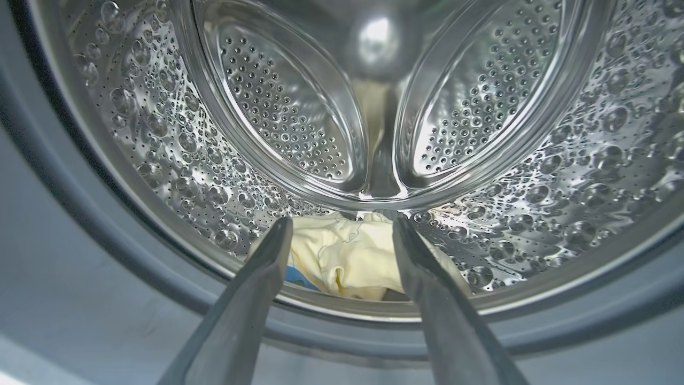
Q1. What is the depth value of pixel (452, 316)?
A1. 62mm

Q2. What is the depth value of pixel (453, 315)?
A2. 62mm

